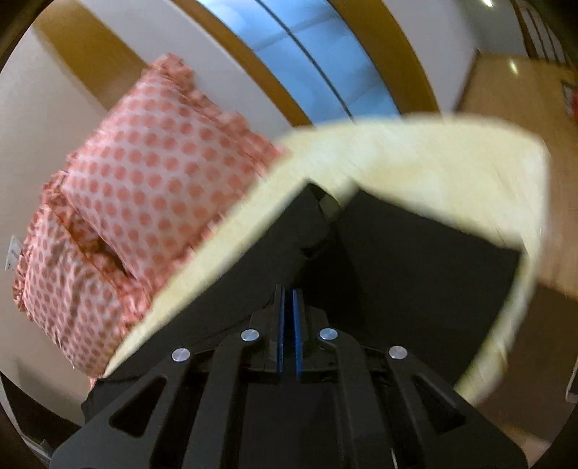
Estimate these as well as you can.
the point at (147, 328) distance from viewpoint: 34.6cm
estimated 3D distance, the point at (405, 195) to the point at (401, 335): 12.1cm
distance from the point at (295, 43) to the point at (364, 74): 49.7cm
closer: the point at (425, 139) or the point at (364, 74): The point at (425, 139)
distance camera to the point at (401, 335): 10.4cm
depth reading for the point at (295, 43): 81.4cm
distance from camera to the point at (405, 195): 17.5cm
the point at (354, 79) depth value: 104.1cm
